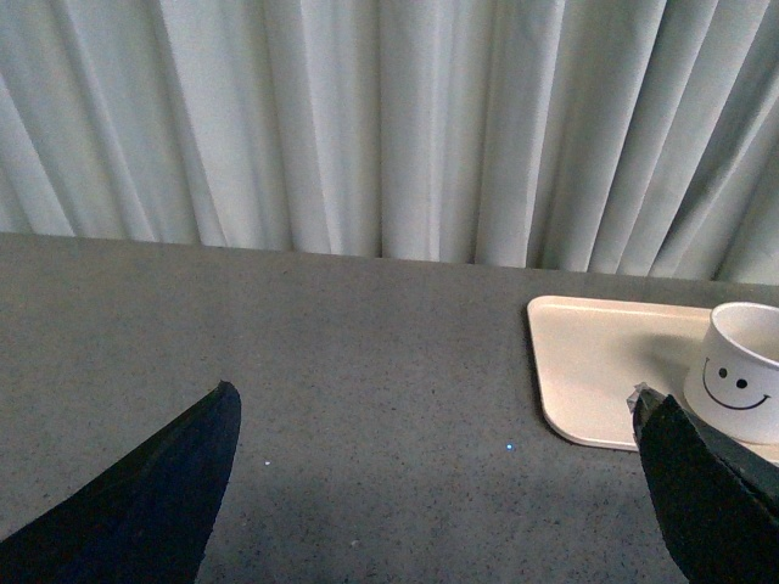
whats the distance to the mug from the gripper fingers
Options: 154.4 centimetres | 38.8 centimetres | 61.5 centimetres | 97.4 centimetres
-> 38.8 centimetres
